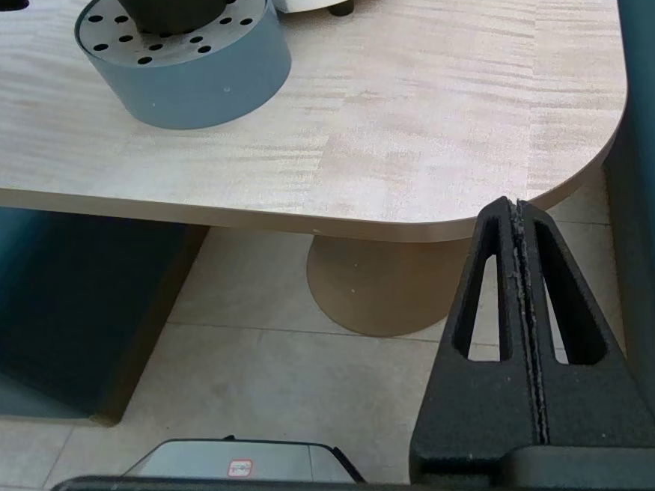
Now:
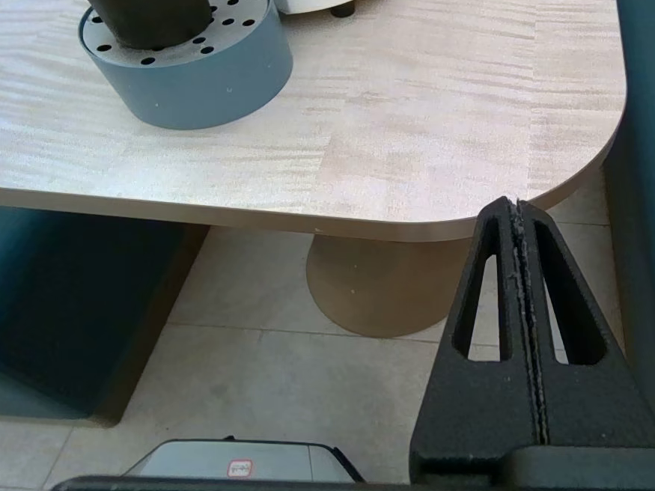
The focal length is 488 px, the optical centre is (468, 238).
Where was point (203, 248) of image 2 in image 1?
[202, 248]
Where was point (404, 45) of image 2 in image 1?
[403, 44]
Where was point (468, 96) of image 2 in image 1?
[467, 96]
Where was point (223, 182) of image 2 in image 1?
[221, 182]
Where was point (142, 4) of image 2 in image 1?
[139, 3]
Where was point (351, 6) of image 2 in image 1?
[350, 4]
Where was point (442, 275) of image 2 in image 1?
[443, 275]
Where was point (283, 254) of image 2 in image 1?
[283, 253]
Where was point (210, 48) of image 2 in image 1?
[207, 47]
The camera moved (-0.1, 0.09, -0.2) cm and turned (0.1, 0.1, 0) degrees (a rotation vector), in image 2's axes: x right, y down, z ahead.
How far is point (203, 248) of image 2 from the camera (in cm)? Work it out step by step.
Match in image 1: (202, 248)
Lens distortion: small
With the camera's turn undone = (202, 248) rotated by (-0.1, -0.1, 0) degrees = (201, 249)
Disparity in x = 201 - 203 = -2 px, too small to triangulate
Estimated depth ≈ 111.2 cm
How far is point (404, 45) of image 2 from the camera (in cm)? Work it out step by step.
Match in image 1: (403, 44)
Lens distortion: small
With the camera's turn undone = (403, 44) rotated by (-0.1, -0.1, 0) degrees = (402, 45)
Disparity in x = 402 - 404 = -2 px, too small to triangulate
Estimated depth ≈ 36.0 cm
